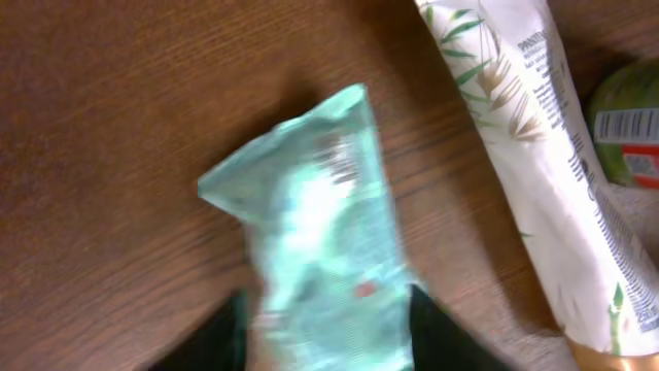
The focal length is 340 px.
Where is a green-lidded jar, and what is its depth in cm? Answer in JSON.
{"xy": [623, 107], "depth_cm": 15.4}
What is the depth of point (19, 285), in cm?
15.9
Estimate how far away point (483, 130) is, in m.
0.145
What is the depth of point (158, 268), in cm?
16.6
